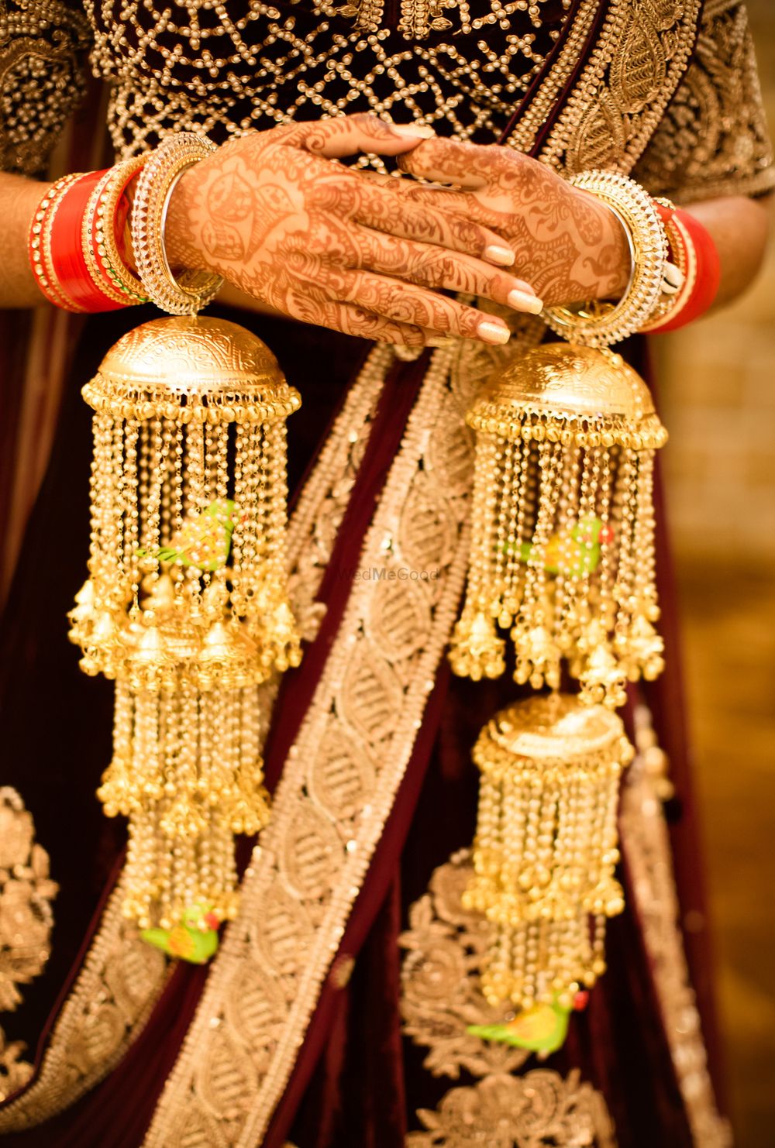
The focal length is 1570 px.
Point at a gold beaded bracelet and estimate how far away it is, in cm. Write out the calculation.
Location: (155, 221)
Edge pixels: (167, 139), (171, 314)
Size in the image = √((171 − 167)² + (314 − 139)²) = 175 px
Physical size ≈ 7.1 cm
Distance from the camera = focal length × physical size ÷ size in the image = 1570 × 7.1 ÷ 175 = 63.7 cm
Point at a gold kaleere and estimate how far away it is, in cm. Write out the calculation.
Location: (185, 597)
Edge pixels: (167, 928), (190, 317)
Size in the image = √((190 − 167)² + (928 − 317)²) = 611 px
Physical size ≈ 26.5 cm
Distance from the camera = focal length × physical size ÷ size in the image = 1570 × 26.5 ÷ 611 = 68.1 cm
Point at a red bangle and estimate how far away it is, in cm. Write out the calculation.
Location: (74, 249)
Edge pixels: (70, 185), (84, 310)
Size in the image = √((84 − 70)² + (310 − 185)²) = 126 px
Physical size ≈ 5.3 cm
Distance from the camera = focal length × physical size ÷ size in the image = 1570 × 5.3 ÷ 126 = 66.0 cm
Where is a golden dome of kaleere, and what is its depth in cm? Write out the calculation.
Location: (191, 373)
Edge pixels: (99, 369), (296, 392)
Size in the image = √((296 − 99)² + (392 − 369)²) = 198 px
Physical size ≈ 8.2 cm
Distance from the camera = focal length × physical size ÷ size in the image = 1570 × 8.2 ÷ 198 = 65.0 cm
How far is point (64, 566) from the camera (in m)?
0.789
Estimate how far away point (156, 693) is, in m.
0.695
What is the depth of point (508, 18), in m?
0.685
